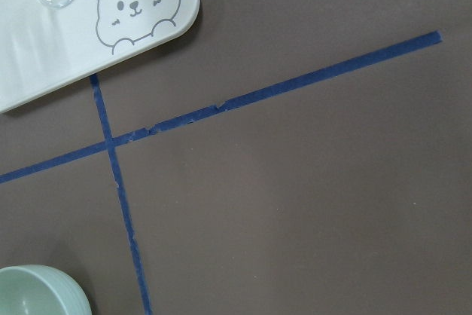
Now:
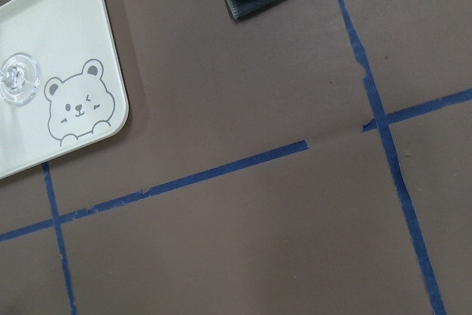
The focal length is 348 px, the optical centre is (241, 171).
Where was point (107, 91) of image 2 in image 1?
out of view
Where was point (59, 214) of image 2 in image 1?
[113, 135]
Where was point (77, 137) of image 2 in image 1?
[133, 42]
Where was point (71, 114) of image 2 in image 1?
[125, 14]
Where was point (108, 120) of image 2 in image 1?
[172, 19]
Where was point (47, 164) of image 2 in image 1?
[96, 77]
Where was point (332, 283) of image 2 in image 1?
[465, 211]
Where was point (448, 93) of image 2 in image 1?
out of view
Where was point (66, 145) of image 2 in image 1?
[120, 53]
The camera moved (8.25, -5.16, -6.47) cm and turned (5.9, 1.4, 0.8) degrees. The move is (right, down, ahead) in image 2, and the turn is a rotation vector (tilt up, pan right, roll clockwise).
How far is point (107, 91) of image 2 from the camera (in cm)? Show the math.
Same point in image 1: out of view, so can't triangulate
Depth by eye ≈ 42.2 cm
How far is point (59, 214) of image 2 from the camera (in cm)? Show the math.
Same point in image 1: (113, 135)
Lens distortion: small
Without the rotation = (113, 135) rotated by (-5.9, -1.4, -0.8) degrees = (104, 173)
Disparity in x = 104 - 59 = 45 px
Pixels from centre = 104 - 241 = -137 px
Depth = (focal length · move right - pixels from centre · move ahead) / disparity = (348 · 8.25 - (-137) · (-6.47)) / 45 = (2871 - 886.39) / 45 = 1984.61 / 45 = 44.1 cm
